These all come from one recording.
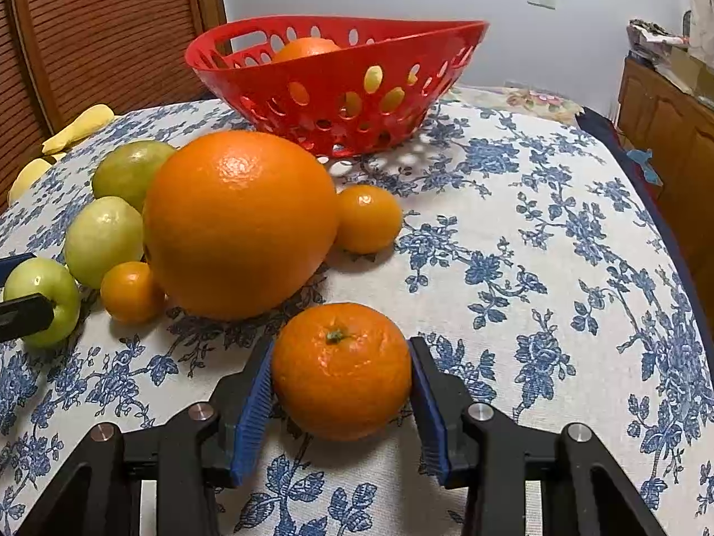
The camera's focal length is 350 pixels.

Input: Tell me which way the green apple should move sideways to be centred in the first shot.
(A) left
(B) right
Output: (B)
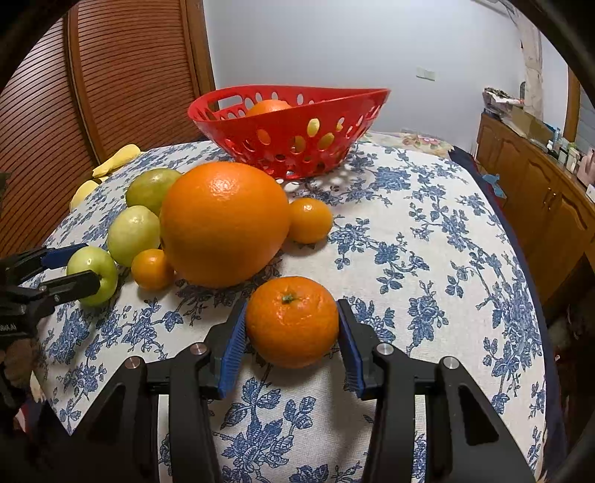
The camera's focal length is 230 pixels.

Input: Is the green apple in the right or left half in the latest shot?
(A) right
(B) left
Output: (B)
